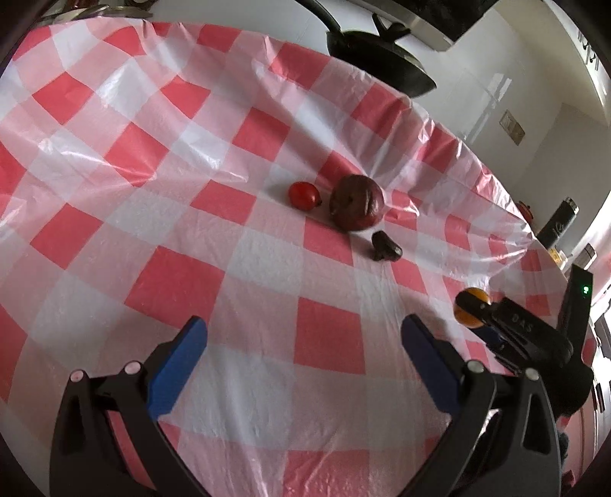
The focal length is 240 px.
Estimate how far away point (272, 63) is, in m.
0.202
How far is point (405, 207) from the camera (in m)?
0.324
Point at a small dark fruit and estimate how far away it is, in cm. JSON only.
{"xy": [385, 248], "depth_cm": 24.7}
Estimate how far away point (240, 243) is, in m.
0.189
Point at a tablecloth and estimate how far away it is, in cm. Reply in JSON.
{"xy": [191, 190], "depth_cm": 20.7}
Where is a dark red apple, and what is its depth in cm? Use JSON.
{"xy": [356, 207], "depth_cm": 24.1}
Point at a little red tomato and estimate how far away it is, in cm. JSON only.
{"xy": [303, 195], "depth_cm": 25.2}
